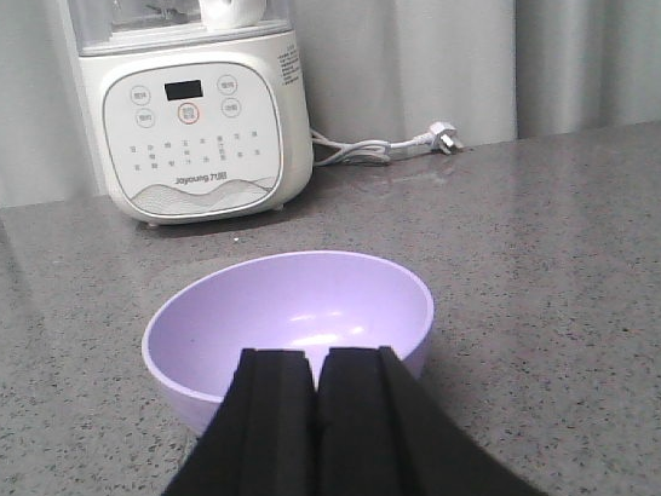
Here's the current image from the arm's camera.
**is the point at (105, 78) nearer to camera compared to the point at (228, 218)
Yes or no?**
yes

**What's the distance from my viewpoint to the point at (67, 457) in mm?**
about 293 mm

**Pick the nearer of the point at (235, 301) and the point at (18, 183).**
the point at (235, 301)

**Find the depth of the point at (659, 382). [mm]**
about 296 mm

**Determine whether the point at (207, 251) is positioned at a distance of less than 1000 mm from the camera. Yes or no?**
yes

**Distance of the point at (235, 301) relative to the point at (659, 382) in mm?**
about 214 mm

